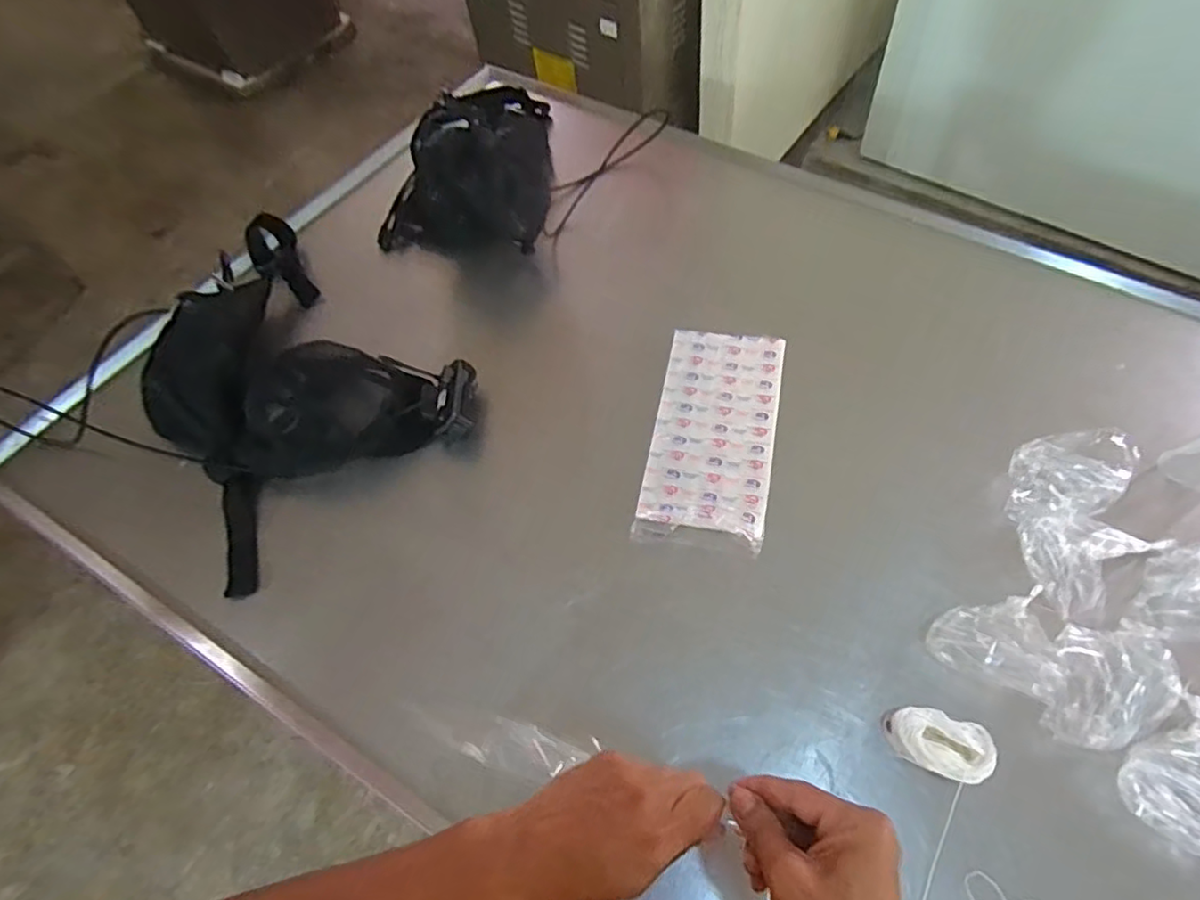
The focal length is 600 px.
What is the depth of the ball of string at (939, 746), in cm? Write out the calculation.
Endpoints: (882, 723), (996, 764)
Actual size ≈ 12.0 cm
Size in the image = √((996 - 882)² + (764 - 723)²) = 121 px
Depth = focal length · actual size / size in the image = 600 · 12.0 / 121 = 59.5 cm
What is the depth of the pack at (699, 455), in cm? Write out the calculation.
Endpoints: (729, 334), (698, 530)
Actual size ≈ 25.8 cm
Size in the image = √((729 - 698)² + (530 - 334)²) = 198 px
Depth = focal length · actual size / size in the image = 600 · 25.8 / 198 = 78.2 cm
